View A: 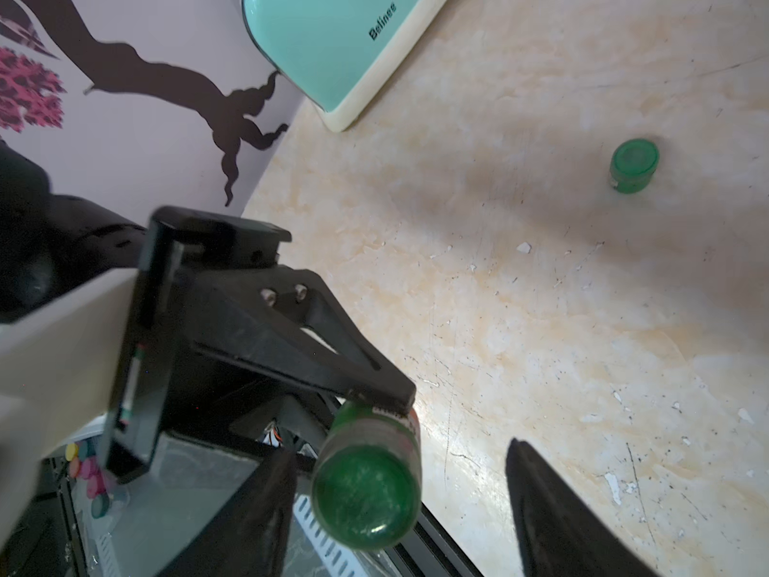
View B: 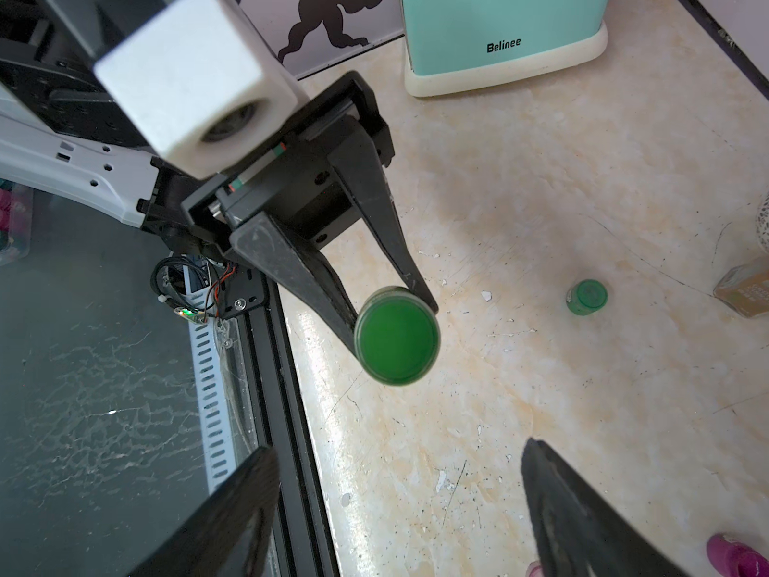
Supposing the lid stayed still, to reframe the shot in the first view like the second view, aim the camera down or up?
down

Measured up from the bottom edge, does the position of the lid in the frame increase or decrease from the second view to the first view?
decrease

